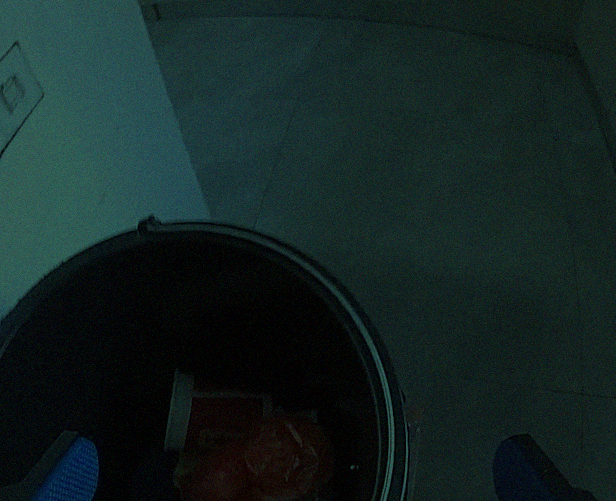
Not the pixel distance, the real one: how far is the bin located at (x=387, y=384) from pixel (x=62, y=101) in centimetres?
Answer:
I get 46.5 centimetres.
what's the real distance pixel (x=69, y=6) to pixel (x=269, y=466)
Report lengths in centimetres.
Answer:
About 50.4 centimetres, straight-line.
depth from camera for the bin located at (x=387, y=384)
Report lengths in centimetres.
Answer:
Looks like 20.2 centimetres.
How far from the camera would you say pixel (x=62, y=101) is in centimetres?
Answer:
The camera is 46.3 centimetres from pixel (x=62, y=101).
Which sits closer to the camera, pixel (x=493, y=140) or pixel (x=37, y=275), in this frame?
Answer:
Looks like pixel (x=37, y=275).
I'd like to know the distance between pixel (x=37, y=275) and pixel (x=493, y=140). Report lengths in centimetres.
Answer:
117.2 centimetres
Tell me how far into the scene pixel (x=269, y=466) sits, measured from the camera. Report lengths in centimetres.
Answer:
About 27.7 centimetres from the camera.
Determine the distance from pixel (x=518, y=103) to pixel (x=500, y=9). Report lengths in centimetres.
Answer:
It comes to 41.7 centimetres.
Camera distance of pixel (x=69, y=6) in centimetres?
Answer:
Maybe 43.2 centimetres.
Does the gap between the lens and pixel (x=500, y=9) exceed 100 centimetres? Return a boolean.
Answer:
true
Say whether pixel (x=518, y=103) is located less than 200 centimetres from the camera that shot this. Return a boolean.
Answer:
true
